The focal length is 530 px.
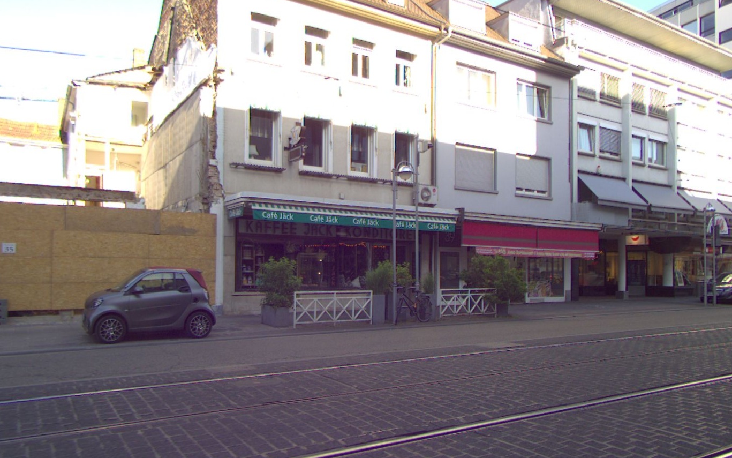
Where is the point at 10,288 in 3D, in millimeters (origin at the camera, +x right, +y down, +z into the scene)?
(-9183, 1476, 12904)

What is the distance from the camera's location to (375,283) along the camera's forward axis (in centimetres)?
1514

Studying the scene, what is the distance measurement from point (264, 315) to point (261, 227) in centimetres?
383

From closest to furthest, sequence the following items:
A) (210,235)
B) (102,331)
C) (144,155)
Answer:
(102,331) < (210,235) < (144,155)

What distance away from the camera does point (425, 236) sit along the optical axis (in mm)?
20926

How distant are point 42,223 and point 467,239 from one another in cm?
1412

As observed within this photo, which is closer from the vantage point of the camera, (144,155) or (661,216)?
(144,155)

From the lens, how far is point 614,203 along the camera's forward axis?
90.1 ft

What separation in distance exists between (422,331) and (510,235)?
399 inches

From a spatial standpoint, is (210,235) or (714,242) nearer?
(210,235)

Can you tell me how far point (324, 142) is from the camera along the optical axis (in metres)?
18.6

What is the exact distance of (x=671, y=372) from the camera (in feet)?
24.1

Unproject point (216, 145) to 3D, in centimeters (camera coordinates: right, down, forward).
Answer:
(-468, -249, 1630)

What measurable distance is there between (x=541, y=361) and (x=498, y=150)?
16.5 metres

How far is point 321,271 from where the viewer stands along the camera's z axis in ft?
61.9

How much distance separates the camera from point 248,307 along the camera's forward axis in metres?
16.6

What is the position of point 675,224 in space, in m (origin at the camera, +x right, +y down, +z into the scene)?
(18.05, -0.21, 32.47)

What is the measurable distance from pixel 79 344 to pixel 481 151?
17.7 meters

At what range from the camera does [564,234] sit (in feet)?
77.0

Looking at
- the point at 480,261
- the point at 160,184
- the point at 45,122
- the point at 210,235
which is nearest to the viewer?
the point at 210,235

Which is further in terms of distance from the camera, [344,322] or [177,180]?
[177,180]

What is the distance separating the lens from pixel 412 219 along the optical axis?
18.5m

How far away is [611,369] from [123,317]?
29.8ft
